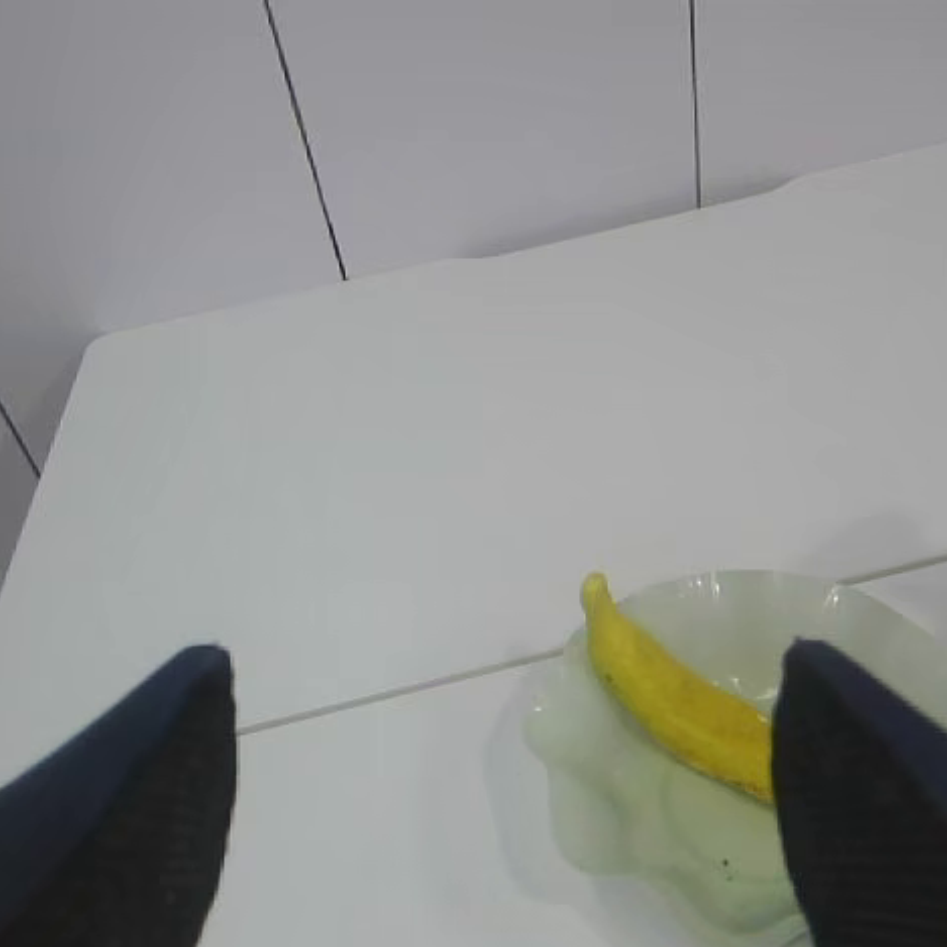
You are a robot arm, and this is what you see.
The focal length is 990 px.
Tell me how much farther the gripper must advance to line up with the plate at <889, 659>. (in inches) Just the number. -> 13.4
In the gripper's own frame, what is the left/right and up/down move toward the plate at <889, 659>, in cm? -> 20.3 right, 21.0 down
